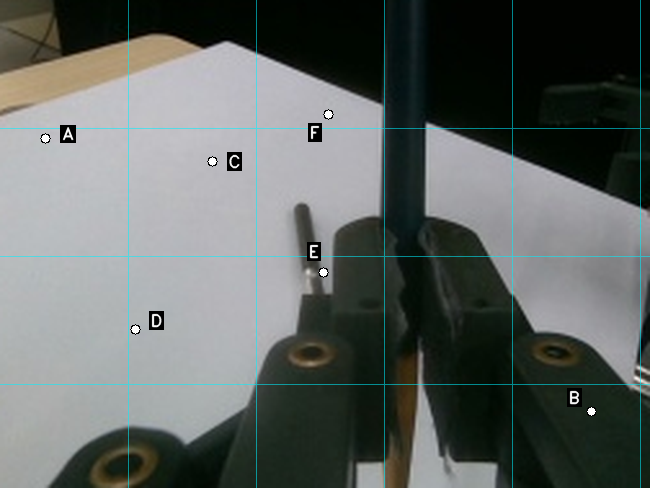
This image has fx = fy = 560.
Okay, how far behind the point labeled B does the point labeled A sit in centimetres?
37.6

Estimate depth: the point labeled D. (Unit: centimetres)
30.7

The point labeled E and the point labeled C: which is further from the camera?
point labeled C

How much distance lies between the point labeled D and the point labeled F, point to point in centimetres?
31.6

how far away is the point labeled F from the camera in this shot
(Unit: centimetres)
55.0

